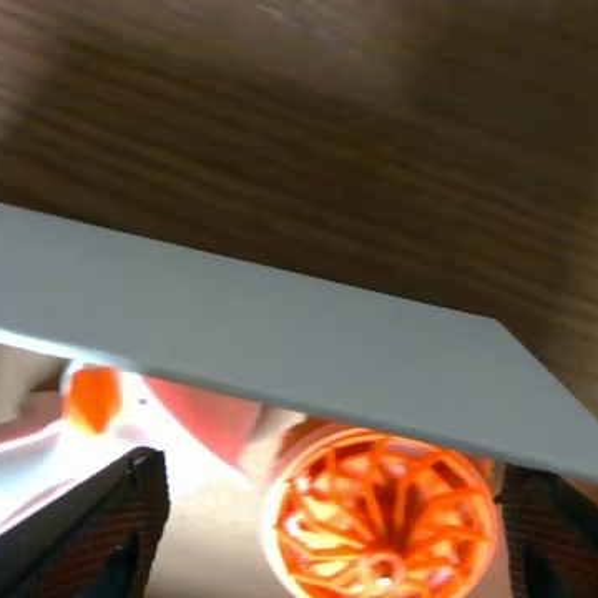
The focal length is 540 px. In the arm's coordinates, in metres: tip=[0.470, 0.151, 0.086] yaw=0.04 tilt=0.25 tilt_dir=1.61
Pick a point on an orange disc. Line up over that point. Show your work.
Orange disc: at (377, 505)
Going straight down, the gripper lands at: (330, 448)
Error right in the image ≈ 0.010 m
Error up in the image ≈ -0.011 m
Image right, in the arm's axes = (cos(yaw), sin(yaw)) = (cos(0.04), sin(0.04)) = (0.999, 0.040)
Image up, in the arm's axes = (-sin(yaw), cos(yaw)) = (-0.040, 0.999)
Move = error right · image right + error up · image up = 0.010 · (0.999, 0.040) + (-0.011) · (-0.040, 0.999) = (0.010, -0.011) m
Target = tip + move = (0.470, 0.151) + (0.010, -0.011) = (0.480, 0.140) m
Distance to move = √(0.010² + (-0.011)²) = 0.015 m
Already lined up (within 0.02 m)? 0.015 < 0.02, so yes
